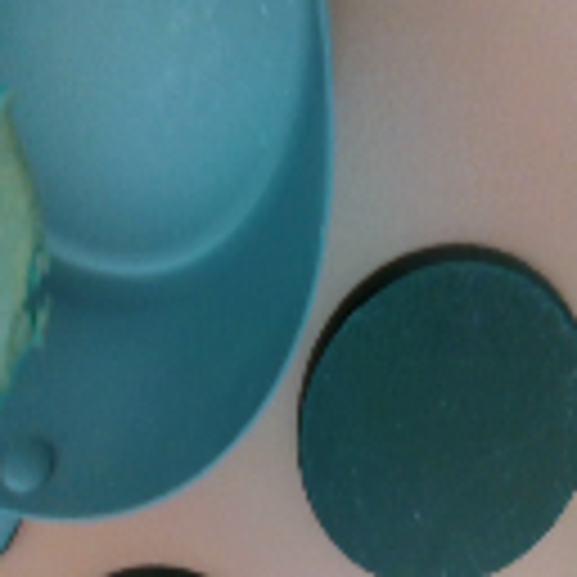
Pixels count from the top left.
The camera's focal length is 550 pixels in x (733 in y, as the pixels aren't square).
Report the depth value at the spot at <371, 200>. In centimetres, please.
~15.2 cm.
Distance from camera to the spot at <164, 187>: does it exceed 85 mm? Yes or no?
Yes.
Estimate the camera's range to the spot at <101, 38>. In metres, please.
~0.129 m.
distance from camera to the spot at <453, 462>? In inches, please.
~6.9 in.
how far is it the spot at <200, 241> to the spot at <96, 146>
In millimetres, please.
~31 mm.
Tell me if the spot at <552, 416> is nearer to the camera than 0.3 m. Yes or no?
Yes.
